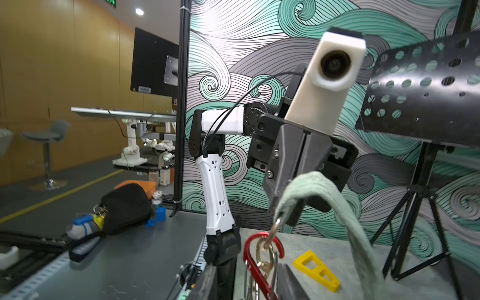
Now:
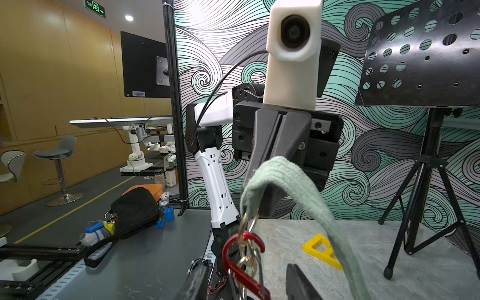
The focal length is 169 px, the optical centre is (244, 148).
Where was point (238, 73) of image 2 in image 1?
[246, 82]
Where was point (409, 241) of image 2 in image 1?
[396, 267]
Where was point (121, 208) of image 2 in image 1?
[113, 202]
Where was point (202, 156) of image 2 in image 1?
[204, 161]
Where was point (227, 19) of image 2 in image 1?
[241, 30]
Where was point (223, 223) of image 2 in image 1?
[218, 231]
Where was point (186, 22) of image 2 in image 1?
[201, 27]
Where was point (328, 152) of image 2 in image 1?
[340, 176]
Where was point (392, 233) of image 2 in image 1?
[380, 257]
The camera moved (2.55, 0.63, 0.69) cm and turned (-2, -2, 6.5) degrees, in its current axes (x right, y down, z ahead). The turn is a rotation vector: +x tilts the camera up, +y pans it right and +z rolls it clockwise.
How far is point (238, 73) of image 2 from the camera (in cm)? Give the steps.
Match in image 1: (246, 82)
Lens distortion: small, but non-square pixels can throw off triangulation
Estimated depth ≈ 67.7 cm
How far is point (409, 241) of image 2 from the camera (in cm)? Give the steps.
Match in image 1: (396, 267)
Lens distortion: small, but non-square pixels can throw off triangulation
Estimated depth ≈ 52.4 cm
